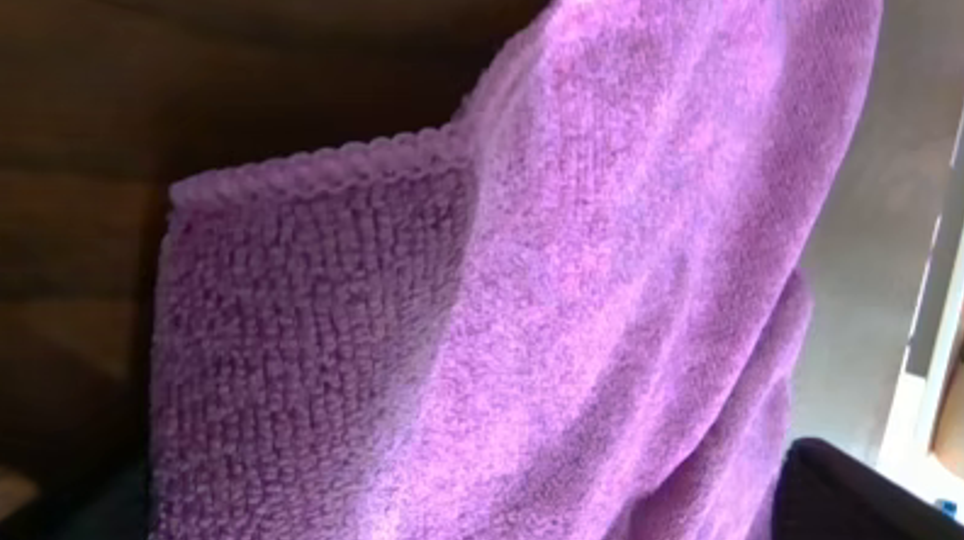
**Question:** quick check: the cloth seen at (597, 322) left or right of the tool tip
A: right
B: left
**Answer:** A: right

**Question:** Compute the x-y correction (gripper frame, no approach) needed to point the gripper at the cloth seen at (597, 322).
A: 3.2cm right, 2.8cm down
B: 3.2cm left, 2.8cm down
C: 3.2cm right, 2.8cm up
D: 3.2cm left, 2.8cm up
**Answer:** A: 3.2cm right, 2.8cm down

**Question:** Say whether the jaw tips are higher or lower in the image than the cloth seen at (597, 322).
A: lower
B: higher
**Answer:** A: lower

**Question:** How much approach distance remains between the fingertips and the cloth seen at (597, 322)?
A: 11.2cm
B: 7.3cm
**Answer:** B: 7.3cm

